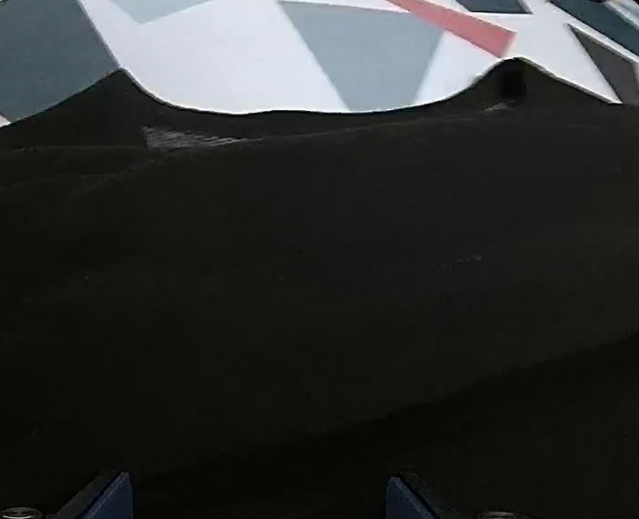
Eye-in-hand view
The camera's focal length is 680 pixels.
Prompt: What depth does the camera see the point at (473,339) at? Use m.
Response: 0.186 m

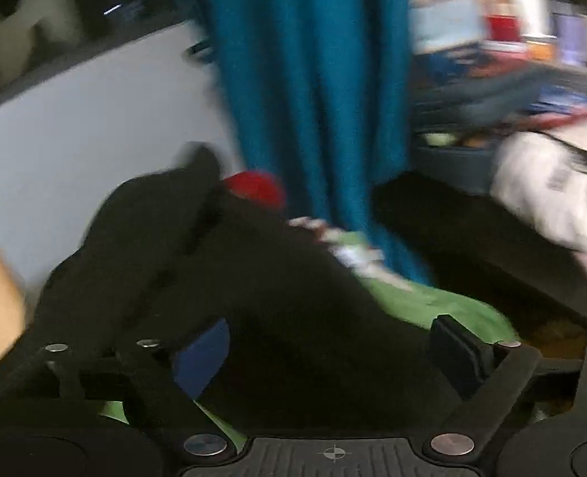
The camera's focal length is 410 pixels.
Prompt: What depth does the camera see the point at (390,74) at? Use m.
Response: 0.515 m

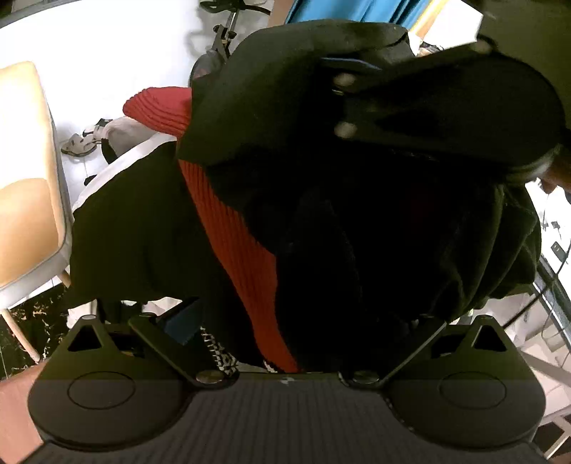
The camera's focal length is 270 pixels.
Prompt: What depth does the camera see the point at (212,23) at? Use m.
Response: 1.284 m

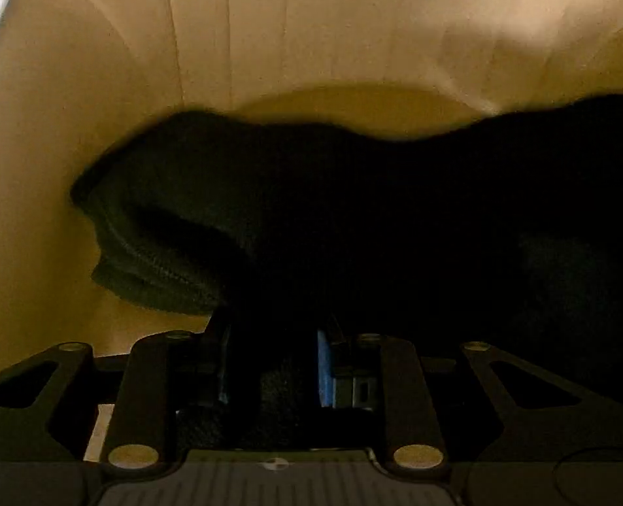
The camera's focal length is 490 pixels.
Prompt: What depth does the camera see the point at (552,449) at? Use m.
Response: 0.063 m

